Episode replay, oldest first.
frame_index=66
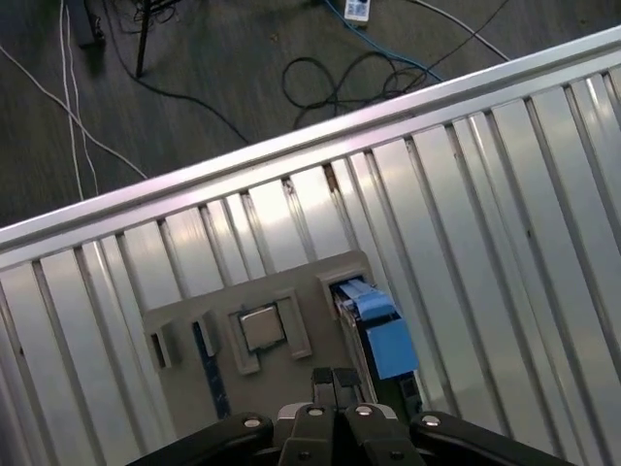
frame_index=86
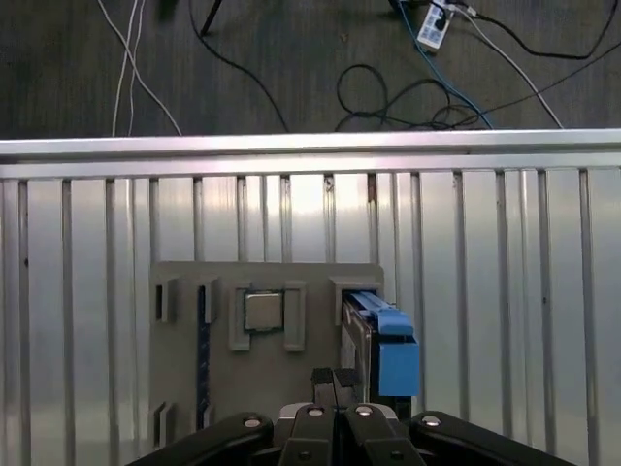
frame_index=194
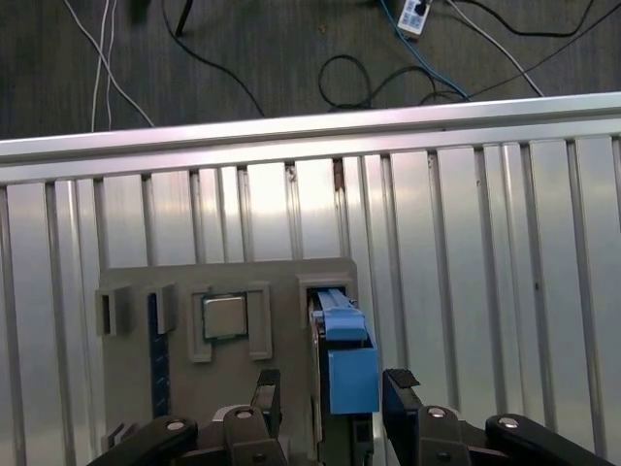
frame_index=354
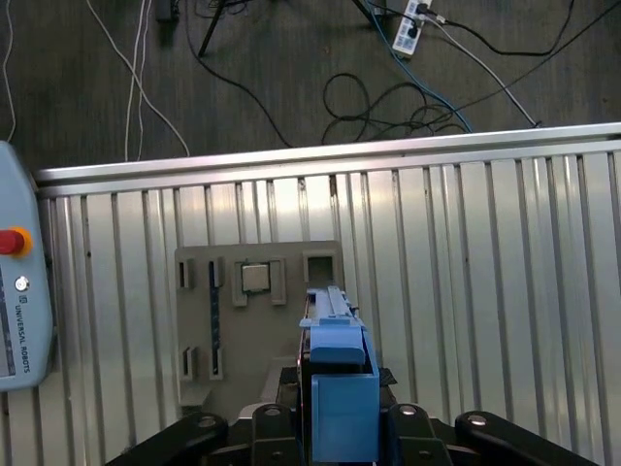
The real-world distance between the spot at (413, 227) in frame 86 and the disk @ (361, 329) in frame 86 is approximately 16.9 cm.
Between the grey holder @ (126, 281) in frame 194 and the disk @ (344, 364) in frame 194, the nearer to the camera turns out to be the disk.
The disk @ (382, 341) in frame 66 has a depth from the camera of 19.3 cm.
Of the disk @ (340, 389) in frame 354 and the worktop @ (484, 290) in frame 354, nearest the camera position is the disk.
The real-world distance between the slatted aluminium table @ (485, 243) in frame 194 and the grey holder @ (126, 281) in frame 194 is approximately 29.8 cm.
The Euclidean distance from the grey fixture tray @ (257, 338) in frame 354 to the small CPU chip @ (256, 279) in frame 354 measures 7.6 cm.
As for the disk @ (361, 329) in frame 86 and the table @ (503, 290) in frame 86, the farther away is the table.
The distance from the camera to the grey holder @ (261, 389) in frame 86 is 33.9 cm.
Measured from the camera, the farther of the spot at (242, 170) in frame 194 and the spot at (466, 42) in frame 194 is the spot at (466, 42) in frame 194.
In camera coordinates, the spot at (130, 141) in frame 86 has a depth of 35.0 cm.
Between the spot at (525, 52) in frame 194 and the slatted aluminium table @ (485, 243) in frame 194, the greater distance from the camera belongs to the spot at (525, 52) in frame 194.
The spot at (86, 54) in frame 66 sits 119.8 cm from the camera.
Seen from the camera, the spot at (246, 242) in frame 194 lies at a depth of 32.3 cm.
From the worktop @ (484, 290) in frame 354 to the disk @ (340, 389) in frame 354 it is 42.9 cm.
